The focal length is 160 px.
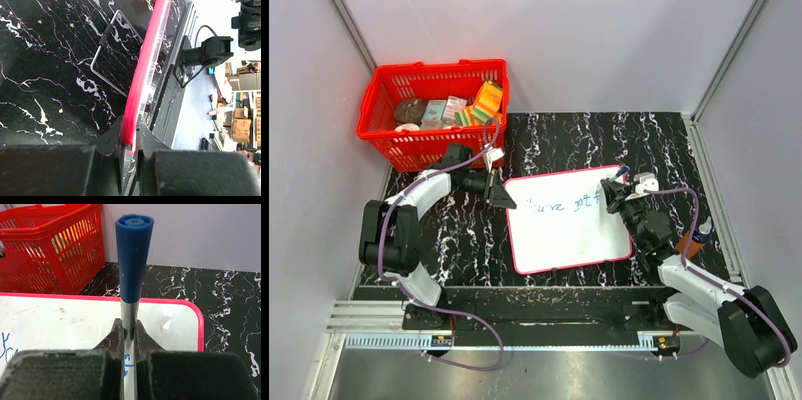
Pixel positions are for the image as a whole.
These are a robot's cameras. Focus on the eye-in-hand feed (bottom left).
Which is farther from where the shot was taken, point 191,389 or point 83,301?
point 83,301

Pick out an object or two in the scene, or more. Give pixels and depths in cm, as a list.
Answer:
- upright marker (133,257): 5.9 cm

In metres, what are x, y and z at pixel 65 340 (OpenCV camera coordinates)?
(-0.094, 0.052, 0.225)

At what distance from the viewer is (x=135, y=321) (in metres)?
0.11

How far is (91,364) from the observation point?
3.8 cm

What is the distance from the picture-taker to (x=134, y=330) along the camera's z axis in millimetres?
122

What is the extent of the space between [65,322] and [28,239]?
25.7cm

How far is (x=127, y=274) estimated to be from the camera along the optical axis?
0.07m

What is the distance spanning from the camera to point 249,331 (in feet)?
1.17

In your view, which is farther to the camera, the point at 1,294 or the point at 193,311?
the point at 1,294

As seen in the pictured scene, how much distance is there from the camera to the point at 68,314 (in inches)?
9.17

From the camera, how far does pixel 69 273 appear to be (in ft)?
1.57

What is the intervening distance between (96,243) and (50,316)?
0.42 metres

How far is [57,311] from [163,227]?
1.489 ft

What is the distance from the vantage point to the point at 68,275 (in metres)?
0.47

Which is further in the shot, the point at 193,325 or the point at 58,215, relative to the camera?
the point at 58,215

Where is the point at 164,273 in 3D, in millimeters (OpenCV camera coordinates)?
(119, -113, 584)

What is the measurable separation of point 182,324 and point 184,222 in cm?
42.9
